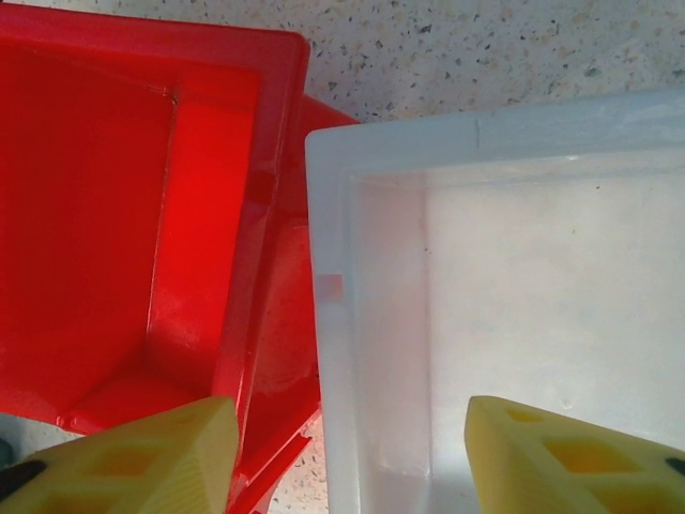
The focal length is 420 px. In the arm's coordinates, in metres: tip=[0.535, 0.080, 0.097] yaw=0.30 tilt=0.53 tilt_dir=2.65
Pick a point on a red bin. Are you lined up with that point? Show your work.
Red bin: pixel (130, 214)
Spot straight below the gripper: (361, 404)
Error right in the picture ≈ -0.130 m
Error up in the picture ≈ 0.047 m
Picture right, in the arm's axes = (cos(yaw), sin(yaw)) = (cos(0.30), sin(0.30)) = (0.955, 0.296)
Picture up, in the arm's axes = (-sin(yaw), cos(yaw)) = (-0.296, 0.955)
Move = error right × picture right + error up × picture up = -0.130 × (0.955, 0.296) + 0.047 × (-0.296, 0.955) = (-0.138, 0.006) m
Goal = tip + move = (0.535, 0.080) + (-0.138, 0.006) = (0.397, 0.086) m
Length of the move = √((-0.138)² + 0.006²) = 0.138 m
Lined up (within 0.02 m)? 0.138 ≥ 0.02, so no
